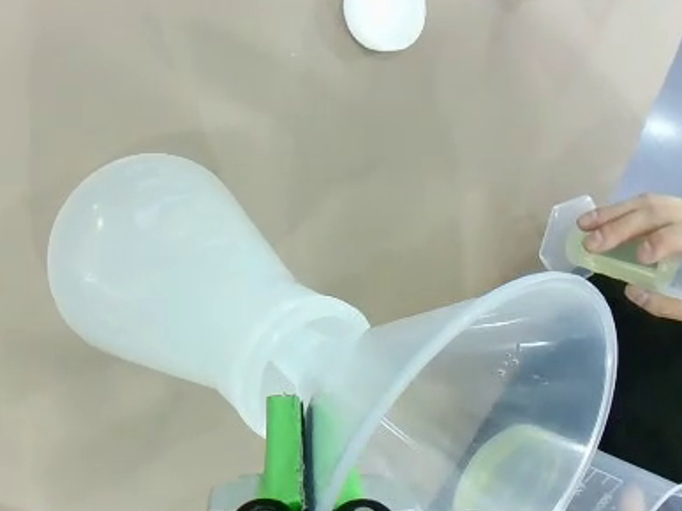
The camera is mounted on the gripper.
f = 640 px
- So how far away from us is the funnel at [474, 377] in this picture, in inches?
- ~6.5 inches.
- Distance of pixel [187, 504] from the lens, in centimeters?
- ~36.7 centimeters.
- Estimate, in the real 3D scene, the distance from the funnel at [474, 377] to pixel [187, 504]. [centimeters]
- ~27.0 centimeters.
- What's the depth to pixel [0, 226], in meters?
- ~0.272 meters.
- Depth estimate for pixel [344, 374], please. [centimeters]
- ~13.4 centimeters.
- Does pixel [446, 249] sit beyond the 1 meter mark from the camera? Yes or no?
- No.
